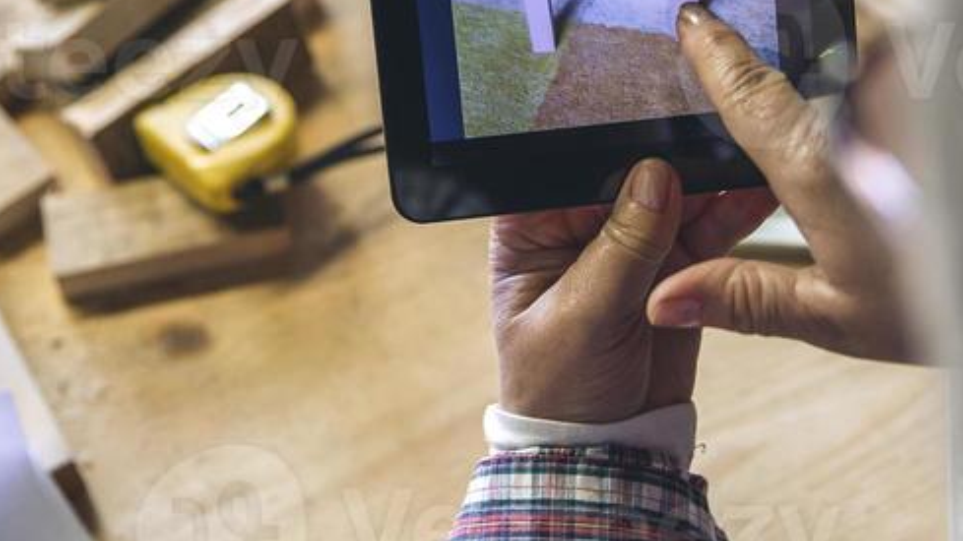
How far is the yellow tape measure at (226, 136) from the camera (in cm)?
82.0
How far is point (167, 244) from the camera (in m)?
0.81
